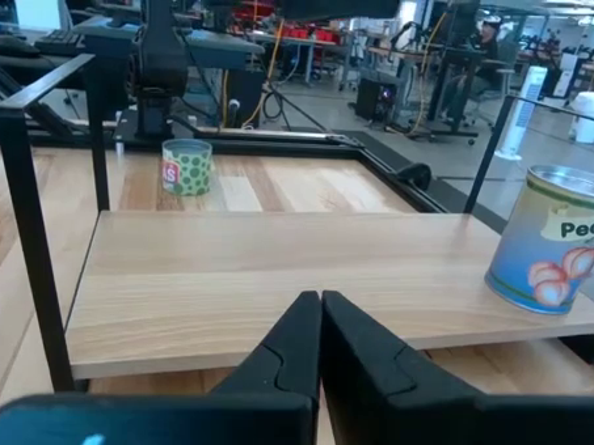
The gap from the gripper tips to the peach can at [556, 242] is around 0.28 meters.
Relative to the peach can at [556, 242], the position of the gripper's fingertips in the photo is lower.
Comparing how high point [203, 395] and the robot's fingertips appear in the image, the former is lower.
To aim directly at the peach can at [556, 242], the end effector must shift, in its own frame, down.
